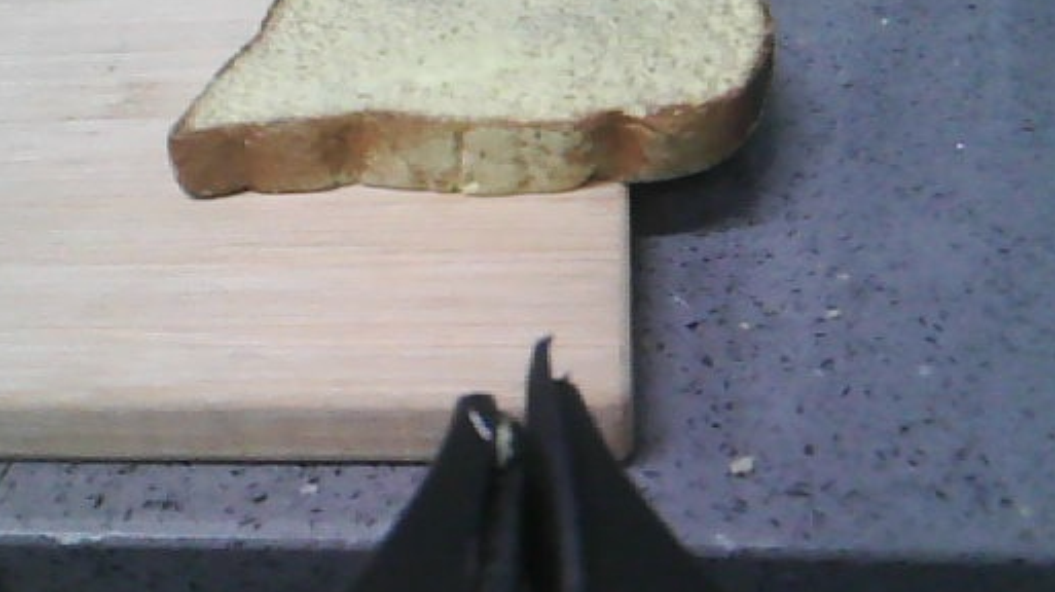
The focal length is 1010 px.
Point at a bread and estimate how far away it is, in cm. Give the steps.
Location: (455, 70)
Edges: (216, 75), (769, 71)
Apparent size = √((769 − 216)² + (75 − 71)²) = 553 px
Physical size ≈ 13.9 cm
Depth = focal length × physical size / apparent size = 1010 × 13.9 / 553 = 25.4 cm
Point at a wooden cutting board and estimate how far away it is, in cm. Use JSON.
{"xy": [52, 305], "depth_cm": 21.5}
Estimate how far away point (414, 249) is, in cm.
22.2
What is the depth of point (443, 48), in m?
0.27
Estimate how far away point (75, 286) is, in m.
0.22
